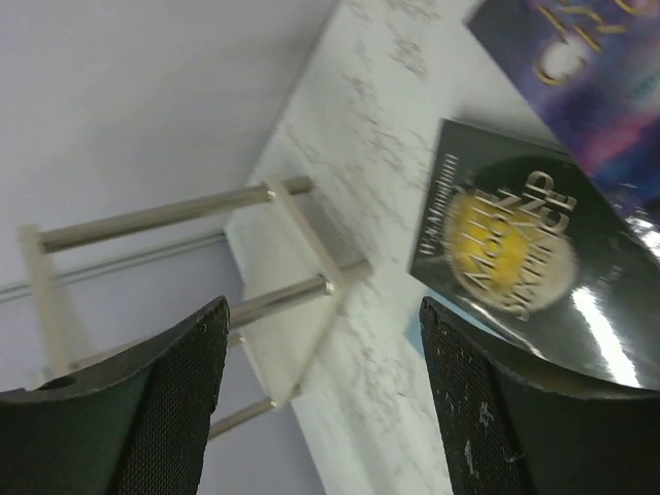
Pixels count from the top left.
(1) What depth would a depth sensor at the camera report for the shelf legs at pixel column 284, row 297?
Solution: About 17.8 in.
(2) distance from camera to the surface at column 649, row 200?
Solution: About 8.2 in.
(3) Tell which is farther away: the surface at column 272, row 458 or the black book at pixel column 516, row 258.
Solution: The surface at column 272, row 458.
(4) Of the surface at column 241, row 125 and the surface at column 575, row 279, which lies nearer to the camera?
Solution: The surface at column 575, row 279.
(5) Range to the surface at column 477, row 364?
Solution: About 3.6 in.
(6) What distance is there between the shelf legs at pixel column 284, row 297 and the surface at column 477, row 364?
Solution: About 14.6 in.
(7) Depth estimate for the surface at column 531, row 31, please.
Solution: About 9.4 in.
